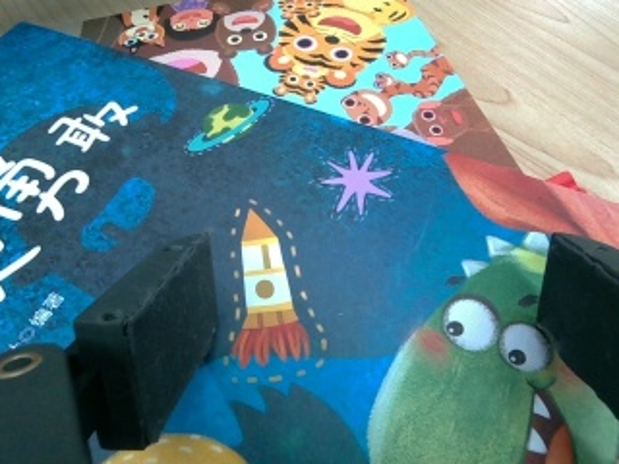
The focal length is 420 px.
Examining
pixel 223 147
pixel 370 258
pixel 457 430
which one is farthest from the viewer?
pixel 223 147

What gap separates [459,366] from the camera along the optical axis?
0.094 m

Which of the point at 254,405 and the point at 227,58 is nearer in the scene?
the point at 254,405

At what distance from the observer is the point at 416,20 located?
0.167m

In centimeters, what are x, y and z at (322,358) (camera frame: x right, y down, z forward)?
(0.3, 2.9, 9.8)

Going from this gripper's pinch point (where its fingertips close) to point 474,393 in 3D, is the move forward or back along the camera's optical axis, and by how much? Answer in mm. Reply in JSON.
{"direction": "back", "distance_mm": 20}

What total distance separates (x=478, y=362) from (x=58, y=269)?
0.108m

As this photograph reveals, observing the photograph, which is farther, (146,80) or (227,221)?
(146,80)

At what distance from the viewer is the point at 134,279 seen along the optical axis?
0.070 metres

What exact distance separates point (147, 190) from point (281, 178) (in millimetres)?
38

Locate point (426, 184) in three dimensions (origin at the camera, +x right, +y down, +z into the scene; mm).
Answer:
(34, -14, 119)

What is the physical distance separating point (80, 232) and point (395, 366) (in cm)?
9.1

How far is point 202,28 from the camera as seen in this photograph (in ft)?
0.567

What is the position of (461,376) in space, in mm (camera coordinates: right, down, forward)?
(35, 33, 93)

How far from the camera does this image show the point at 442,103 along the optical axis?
14.4 cm

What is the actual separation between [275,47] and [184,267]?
118mm

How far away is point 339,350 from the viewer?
0.322ft

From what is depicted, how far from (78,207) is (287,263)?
0.206 ft

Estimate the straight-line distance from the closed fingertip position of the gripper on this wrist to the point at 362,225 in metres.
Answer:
0.009

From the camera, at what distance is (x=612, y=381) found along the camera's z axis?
67mm

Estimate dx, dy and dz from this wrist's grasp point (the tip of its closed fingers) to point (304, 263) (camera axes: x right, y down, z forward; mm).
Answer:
(-19, 2, -1)

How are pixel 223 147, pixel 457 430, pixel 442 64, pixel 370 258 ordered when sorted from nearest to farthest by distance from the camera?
pixel 457 430, pixel 370 258, pixel 223 147, pixel 442 64

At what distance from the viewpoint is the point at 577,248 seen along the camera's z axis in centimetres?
7.6

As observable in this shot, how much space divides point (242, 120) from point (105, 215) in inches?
1.93

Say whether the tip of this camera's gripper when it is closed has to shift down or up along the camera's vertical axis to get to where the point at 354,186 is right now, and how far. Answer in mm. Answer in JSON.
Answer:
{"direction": "up", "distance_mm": 20}

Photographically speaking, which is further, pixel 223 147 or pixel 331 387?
pixel 223 147

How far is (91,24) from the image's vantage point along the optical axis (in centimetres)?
17.9
